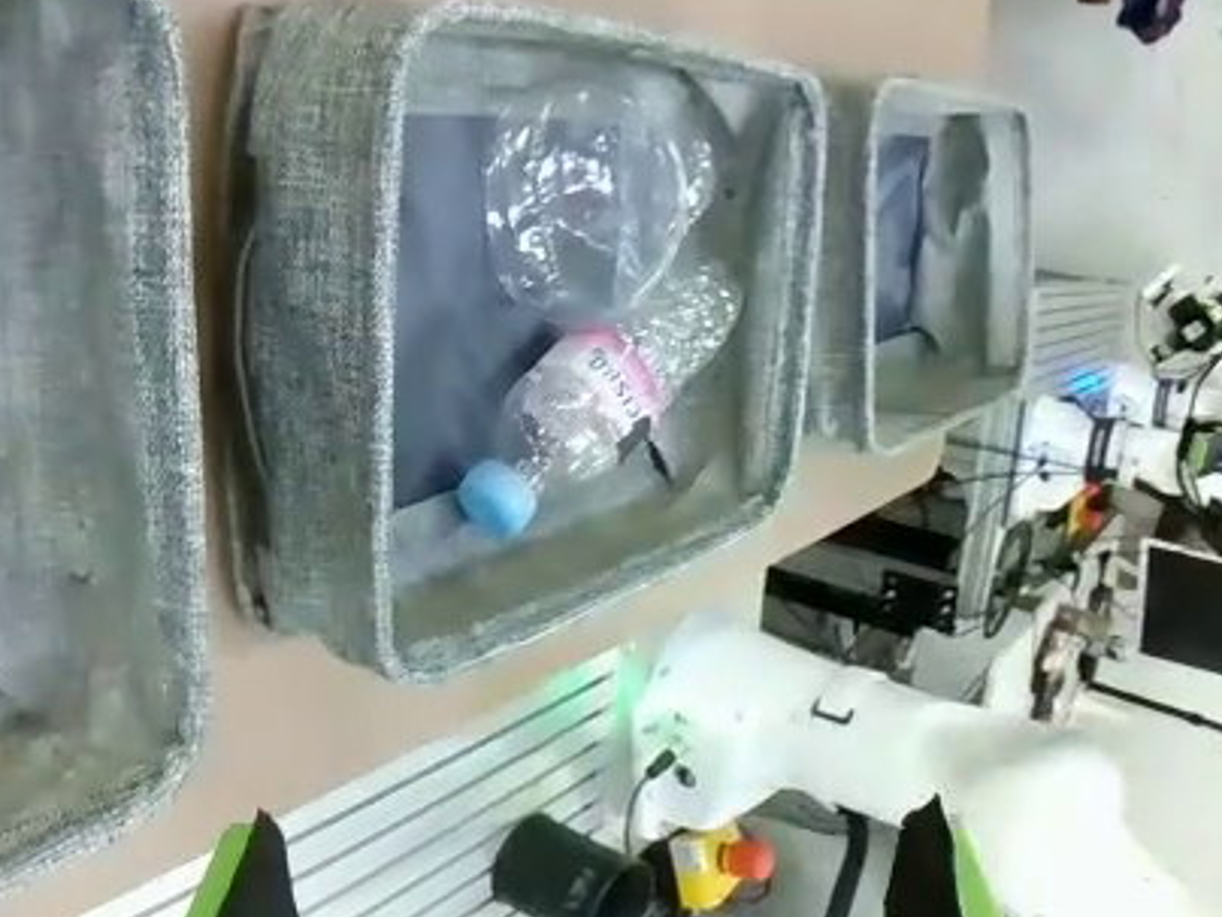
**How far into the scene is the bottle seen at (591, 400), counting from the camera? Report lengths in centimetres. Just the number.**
44.9

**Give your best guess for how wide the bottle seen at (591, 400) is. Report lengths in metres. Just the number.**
0.052

